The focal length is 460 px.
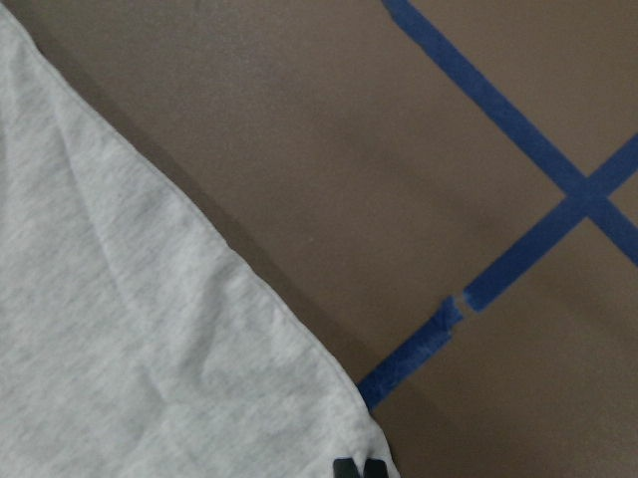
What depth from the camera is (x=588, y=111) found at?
17.4 centimetres

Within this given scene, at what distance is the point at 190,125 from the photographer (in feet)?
0.605

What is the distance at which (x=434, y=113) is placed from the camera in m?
0.178

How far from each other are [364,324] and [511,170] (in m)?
0.080

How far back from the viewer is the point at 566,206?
0.558 ft

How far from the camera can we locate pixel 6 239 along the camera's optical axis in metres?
0.182

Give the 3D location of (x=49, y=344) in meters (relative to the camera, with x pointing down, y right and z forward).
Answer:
(0.041, -0.103, 0.175)

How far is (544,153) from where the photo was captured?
0.173 m

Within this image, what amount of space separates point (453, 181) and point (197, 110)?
10.4cm

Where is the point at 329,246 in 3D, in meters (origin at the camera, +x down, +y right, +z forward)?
(0.003, 0.003, 0.174)

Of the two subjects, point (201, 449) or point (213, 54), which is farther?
point (213, 54)

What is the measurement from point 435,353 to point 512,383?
2.9cm

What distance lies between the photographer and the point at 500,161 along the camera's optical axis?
0.174 m

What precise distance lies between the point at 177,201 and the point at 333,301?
0.071 metres

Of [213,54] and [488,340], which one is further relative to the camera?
[213,54]

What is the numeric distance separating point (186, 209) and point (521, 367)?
136 millimetres

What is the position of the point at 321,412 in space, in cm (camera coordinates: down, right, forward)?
(6.2, 0.0, 16.2)

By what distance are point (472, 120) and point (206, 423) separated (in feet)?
0.492

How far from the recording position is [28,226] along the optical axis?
0.182 metres

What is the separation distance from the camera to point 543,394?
16.2 cm

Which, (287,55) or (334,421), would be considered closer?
(334,421)
